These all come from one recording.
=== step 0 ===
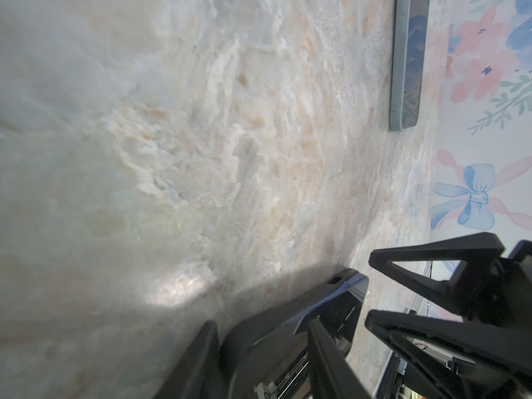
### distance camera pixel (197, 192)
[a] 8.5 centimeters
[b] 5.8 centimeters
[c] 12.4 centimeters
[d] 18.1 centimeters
[a]

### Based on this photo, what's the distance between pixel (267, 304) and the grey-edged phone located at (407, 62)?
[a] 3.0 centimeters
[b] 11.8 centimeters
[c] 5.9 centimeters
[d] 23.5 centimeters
[d]

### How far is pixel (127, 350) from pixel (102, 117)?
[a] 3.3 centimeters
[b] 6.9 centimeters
[b]

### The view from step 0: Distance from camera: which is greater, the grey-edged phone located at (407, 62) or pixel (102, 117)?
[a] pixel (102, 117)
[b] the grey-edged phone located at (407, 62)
[b]

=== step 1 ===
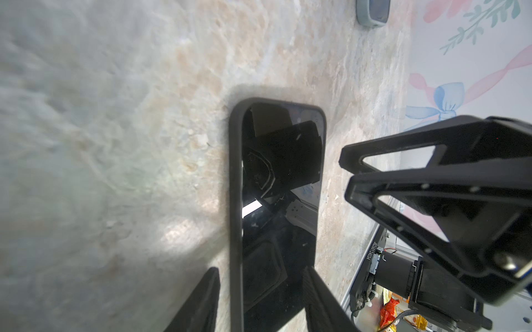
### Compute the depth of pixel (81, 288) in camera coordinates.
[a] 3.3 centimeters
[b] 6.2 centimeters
[b]

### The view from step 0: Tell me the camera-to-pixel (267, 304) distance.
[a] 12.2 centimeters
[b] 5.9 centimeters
[a]

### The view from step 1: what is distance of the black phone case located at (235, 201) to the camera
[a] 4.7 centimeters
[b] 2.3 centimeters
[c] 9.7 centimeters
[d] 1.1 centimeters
[c]

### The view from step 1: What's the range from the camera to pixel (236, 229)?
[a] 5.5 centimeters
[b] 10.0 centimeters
[b]

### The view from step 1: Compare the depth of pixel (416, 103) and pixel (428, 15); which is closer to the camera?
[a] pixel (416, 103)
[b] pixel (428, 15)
[b]

